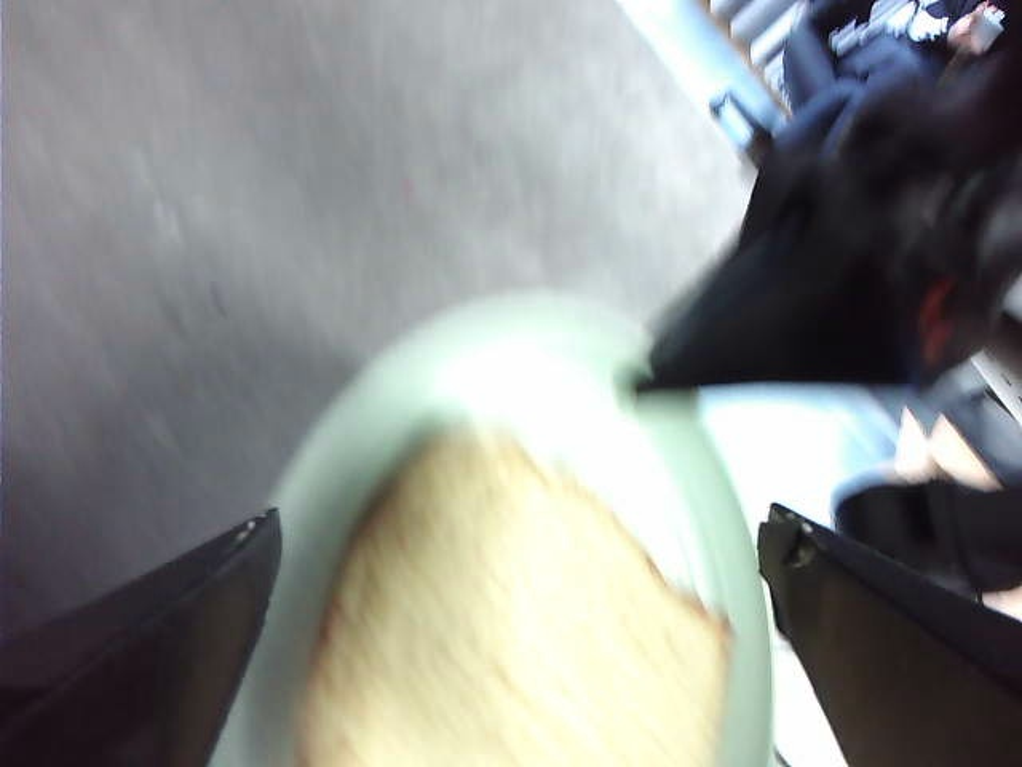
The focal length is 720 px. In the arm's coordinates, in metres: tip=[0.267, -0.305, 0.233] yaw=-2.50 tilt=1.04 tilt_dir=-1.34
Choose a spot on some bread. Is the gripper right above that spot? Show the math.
Bread: pixel (511, 622)
Spot straight below the gripper: (422, 584)
Offset right in the picture ≈ 0.018 m
Offset up in the picture ≈ -0.007 m
Picture right, in the arm's axes = (cos(yaw), sin(yaw)) = (cos(-2.50), sin(-2.50)) = (-0.801, -0.598)
Picture up, in the arm's axes = (-sin(yaw), cos(yaw)) = (0.598, -0.801)
Move = offset right * picture right + offset up * picture up = 0.018 * (-0.801, -0.598) + (-0.007) * (0.598, -0.801) = (-0.019, -0.005) m
Target = tip + move = (0.267, -0.305) + (-0.019, -0.005) = (0.248, -0.310) m
Length of the move = sqrt((-0.019)^2 + (-0.005)^2) = 0.01965 m
Lined up (within 0.02 m)? 0.01965 < 0.02, so yes
